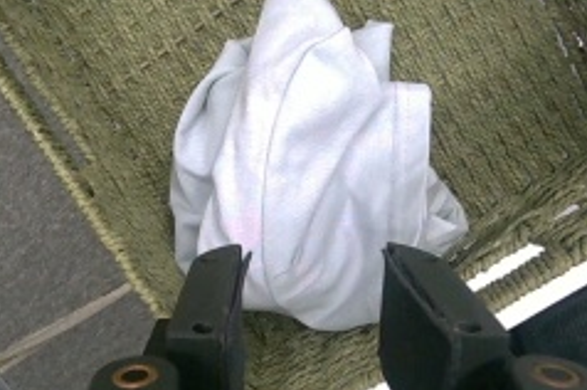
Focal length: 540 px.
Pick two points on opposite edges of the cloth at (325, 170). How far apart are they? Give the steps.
True size ≈ 17.0 cm
Opposite edges: (194, 95), (454, 245)
Apparent size = sqrt((454 - 194)^2 + (245 - 95)^2) = 300 px
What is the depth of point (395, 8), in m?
0.31
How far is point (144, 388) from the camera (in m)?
0.07
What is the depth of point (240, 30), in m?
0.31
